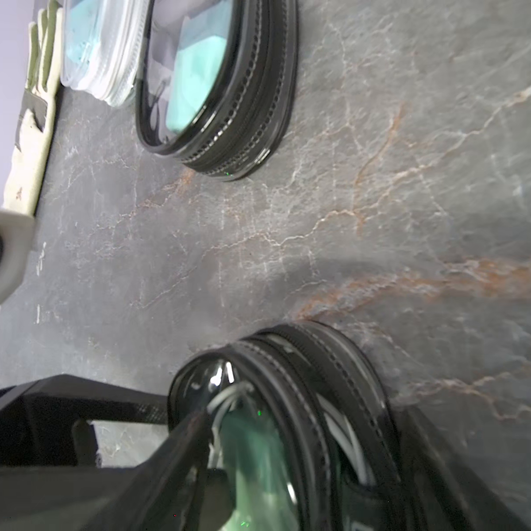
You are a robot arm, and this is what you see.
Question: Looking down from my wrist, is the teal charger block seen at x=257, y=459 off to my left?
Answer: yes

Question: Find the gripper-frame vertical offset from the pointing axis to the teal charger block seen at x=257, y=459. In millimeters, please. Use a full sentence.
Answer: The up/down move of the end effector in its own frame that lines it up with the teal charger block seen at x=257, y=459 is 6 mm down.

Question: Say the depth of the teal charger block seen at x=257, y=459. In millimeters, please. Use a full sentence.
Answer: The depth of the teal charger block seen at x=257, y=459 is 93 mm.

